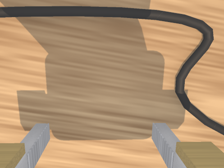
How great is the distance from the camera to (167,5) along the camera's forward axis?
4.34 inches

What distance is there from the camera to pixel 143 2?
10.8cm

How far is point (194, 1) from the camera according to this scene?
111 millimetres

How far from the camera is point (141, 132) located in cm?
13.6

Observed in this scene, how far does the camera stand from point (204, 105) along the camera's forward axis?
0.439ft

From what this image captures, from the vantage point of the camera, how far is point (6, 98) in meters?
0.119

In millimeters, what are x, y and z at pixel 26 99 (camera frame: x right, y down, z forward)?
(-68, 12, 120)

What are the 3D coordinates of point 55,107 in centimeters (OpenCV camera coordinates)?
(-4.6, 1.9, 12.4)

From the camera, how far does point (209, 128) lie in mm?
140

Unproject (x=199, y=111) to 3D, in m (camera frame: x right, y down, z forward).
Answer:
(0.069, 0.022, 0.128)

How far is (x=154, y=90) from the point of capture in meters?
0.127

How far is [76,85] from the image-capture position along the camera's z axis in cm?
12.1
